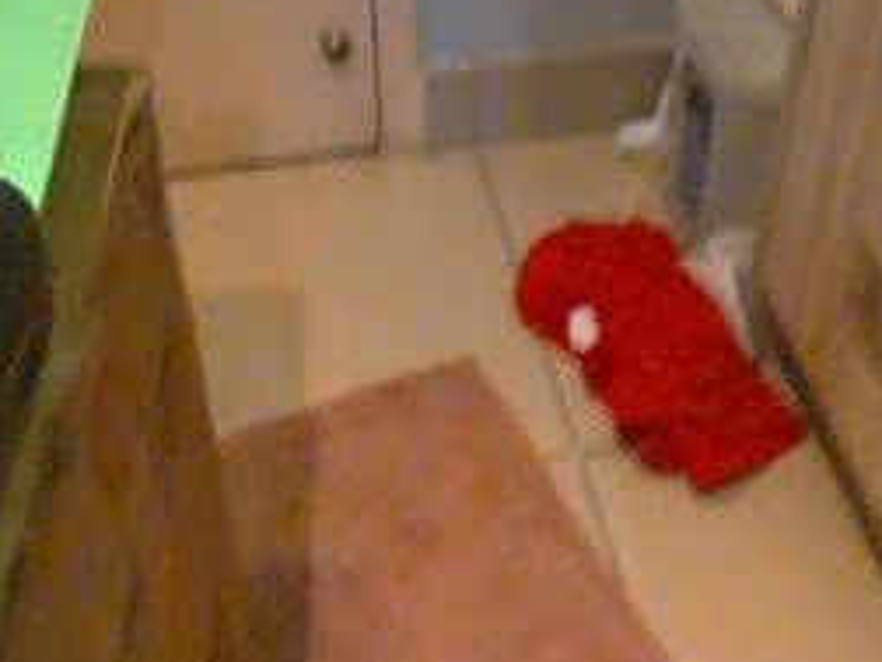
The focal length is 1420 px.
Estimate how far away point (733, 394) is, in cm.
99.3
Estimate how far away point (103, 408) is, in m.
0.470
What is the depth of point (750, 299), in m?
1.021
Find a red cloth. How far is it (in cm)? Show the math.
Pixel: (673, 373)
Endpoints: (597, 394), (715, 305)
Apparent size = √((715 − 597)² + (394 − 305)²) = 148 px
True size ≈ 11.0 cm
Distance from the camera = focal length × true size / apparent size = 1420 × 11.0 / 148 = 105.5 cm
